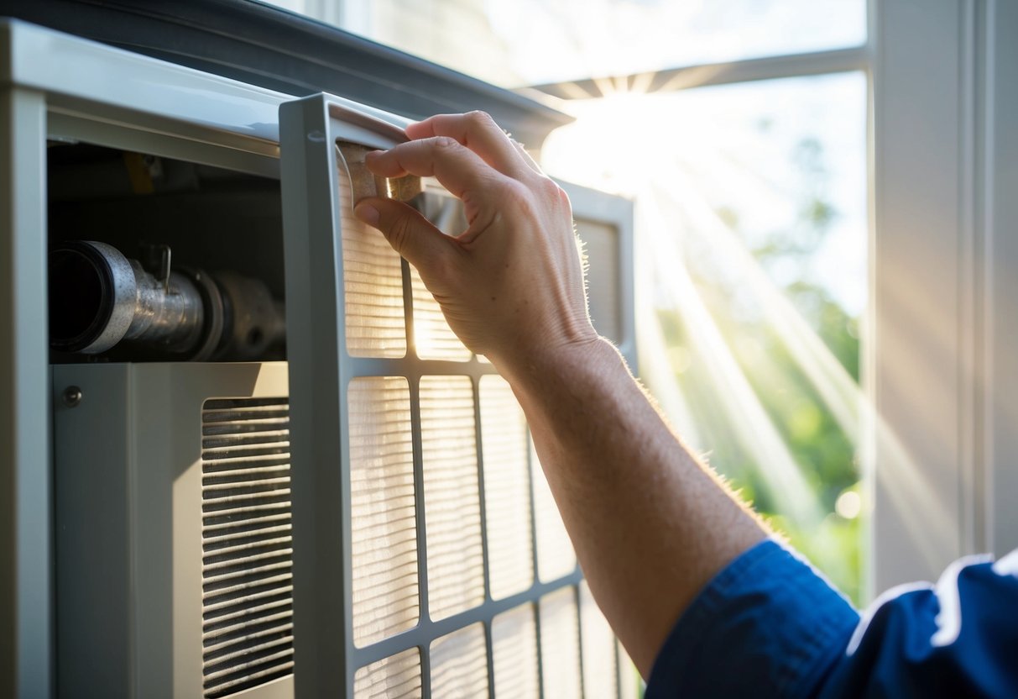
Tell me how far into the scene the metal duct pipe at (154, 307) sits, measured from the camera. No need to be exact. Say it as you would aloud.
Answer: Forty-one inches.
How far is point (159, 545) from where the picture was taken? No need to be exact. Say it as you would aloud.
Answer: Thirty-eight inches.
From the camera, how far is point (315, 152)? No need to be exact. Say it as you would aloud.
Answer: Thirty-seven inches.
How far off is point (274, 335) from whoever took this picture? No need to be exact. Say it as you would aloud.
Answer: Forty-seven inches.
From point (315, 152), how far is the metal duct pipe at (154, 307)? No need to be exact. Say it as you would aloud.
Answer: Nine inches.
